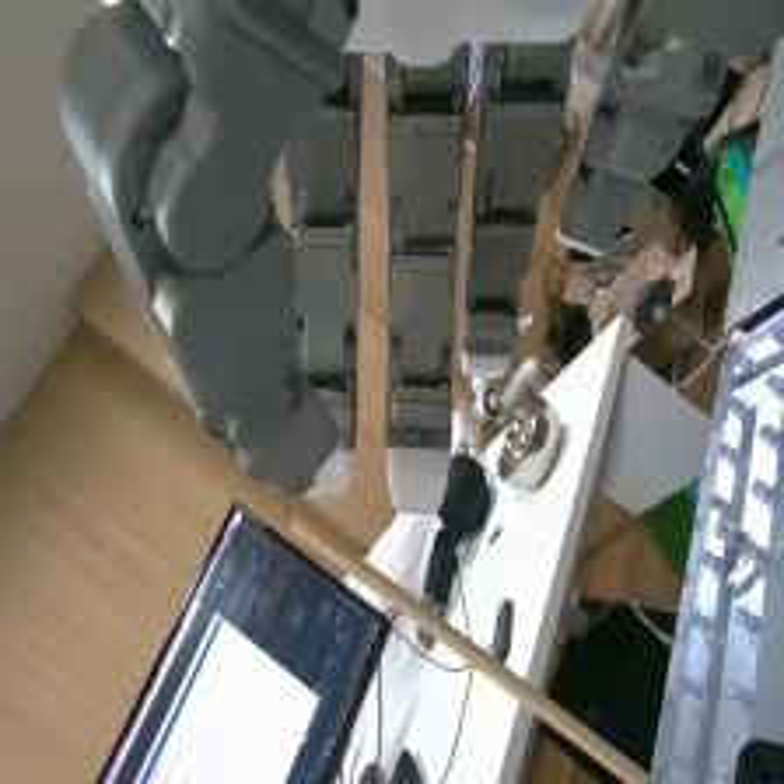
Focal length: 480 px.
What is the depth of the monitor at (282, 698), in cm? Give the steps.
Physical span ~ 32.0 cm
Endpoints: (170, 643), (349, 731)
Span in the image = sqrt((349 - 170)**2 + (731 - 643)**2) = 199 px
Depth = focal length * physical span / span in the image = 480 * 32.0 / 199 = 77.2 cm
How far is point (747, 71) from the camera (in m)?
1.61
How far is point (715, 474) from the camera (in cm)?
26.7
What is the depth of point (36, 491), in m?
2.34
